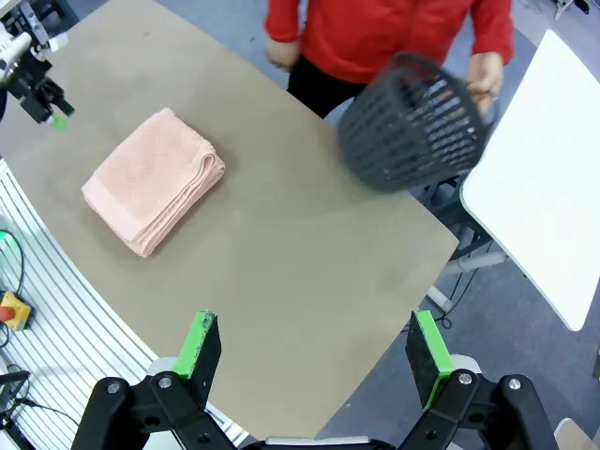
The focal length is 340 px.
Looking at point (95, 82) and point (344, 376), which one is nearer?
point (344, 376)

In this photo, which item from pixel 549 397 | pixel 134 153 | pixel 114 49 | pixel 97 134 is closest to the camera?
pixel 134 153

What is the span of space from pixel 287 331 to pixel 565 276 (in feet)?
2.605

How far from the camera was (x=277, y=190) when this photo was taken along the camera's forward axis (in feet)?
2.257

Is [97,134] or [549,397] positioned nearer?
[97,134]

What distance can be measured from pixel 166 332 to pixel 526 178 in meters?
0.978

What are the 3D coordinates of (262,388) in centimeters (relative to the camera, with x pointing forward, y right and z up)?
(59.6, -7.4, -30.1)

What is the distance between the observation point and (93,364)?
0.676m

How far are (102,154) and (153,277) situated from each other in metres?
0.304

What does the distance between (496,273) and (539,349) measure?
2.048ft

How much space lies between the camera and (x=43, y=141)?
634 mm

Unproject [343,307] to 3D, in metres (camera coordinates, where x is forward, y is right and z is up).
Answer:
(0.655, 0.084, -0.150)

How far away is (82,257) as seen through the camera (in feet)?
1.959

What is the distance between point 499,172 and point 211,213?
72.8 cm

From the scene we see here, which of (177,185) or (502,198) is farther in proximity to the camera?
(502,198)

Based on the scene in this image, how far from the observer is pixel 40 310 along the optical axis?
2.230ft

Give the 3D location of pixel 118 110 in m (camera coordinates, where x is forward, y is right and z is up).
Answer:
(0.678, -0.425, 0.281)

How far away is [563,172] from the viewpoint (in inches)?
32.84

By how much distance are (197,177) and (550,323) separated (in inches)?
88.61

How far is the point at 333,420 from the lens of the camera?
146.3 cm

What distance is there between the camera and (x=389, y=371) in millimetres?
1550

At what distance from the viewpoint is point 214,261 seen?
0.638 metres

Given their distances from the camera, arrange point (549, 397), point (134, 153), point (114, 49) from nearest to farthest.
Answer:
point (134, 153) < point (114, 49) < point (549, 397)
